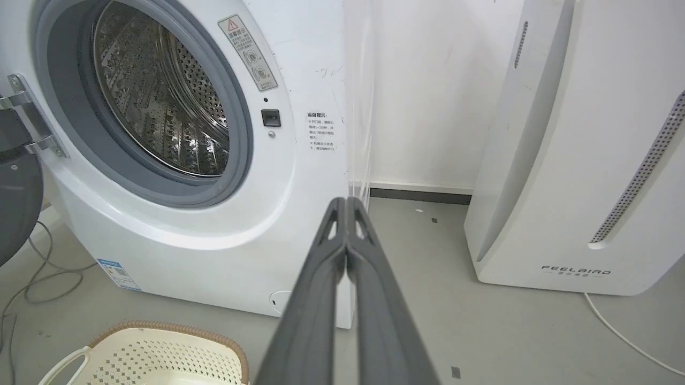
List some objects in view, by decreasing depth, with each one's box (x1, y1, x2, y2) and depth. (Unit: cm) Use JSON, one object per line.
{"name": "white washing machine", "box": [0, 0, 374, 316], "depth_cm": 69.9}
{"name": "cream plastic laundry basket", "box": [40, 321, 249, 385], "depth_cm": 47.5}
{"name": "white FEELBIRD appliance", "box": [465, 1, 685, 295], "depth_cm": 44.5}

